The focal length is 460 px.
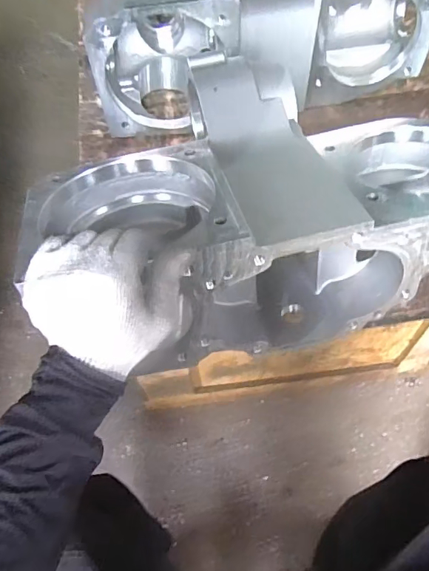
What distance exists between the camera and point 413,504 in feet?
1.59

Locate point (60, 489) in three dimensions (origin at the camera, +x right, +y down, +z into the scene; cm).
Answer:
(-11.1, 14.7, 32.3)

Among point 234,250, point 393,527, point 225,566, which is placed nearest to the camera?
point 234,250

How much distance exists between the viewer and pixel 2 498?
30.0 centimetres

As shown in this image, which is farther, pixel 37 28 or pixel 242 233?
pixel 37 28

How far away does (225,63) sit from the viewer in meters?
0.53

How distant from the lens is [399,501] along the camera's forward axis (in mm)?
502

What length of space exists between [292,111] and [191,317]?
27.8cm

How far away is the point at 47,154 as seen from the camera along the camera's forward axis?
5.225 ft

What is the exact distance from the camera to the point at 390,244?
1.311 feet

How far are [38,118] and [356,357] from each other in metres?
1.30

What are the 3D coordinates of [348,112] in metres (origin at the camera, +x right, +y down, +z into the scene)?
(0.207, -0.264, 0.718)

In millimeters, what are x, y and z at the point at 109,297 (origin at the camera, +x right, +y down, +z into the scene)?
(-74, 9, 324)

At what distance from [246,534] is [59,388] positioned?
0.70 m

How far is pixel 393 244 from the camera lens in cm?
40.2

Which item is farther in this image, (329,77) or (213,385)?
(213,385)

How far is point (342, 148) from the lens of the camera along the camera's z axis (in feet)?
1.60

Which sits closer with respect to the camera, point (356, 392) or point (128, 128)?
point (128, 128)

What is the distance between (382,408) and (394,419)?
3.2 centimetres

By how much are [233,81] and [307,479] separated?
0.77 meters

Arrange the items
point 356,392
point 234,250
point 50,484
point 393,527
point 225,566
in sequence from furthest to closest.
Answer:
point 356,392 > point 225,566 > point 393,527 > point 234,250 > point 50,484

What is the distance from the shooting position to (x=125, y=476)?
0.93m

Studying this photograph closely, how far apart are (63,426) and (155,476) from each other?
676 millimetres
